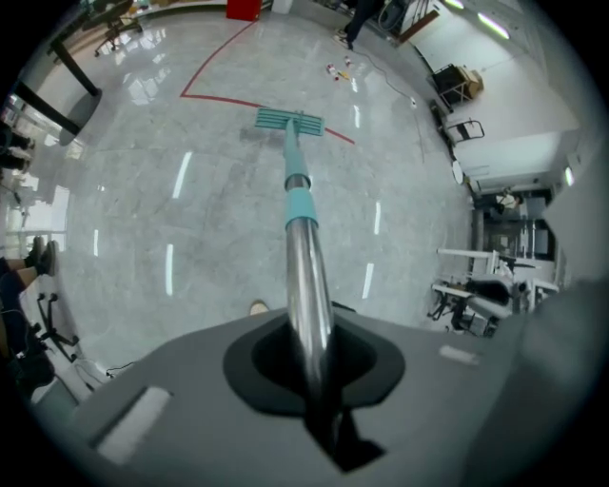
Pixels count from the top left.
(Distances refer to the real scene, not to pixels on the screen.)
1. Estimate the distance that separates the spot at pixel (381, 315) and the spot at pixel (412, 221).
893 mm
2. How far off is the silver pole seen at (307, 277) from whoever took this picture?
75 mm
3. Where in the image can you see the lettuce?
not in this picture
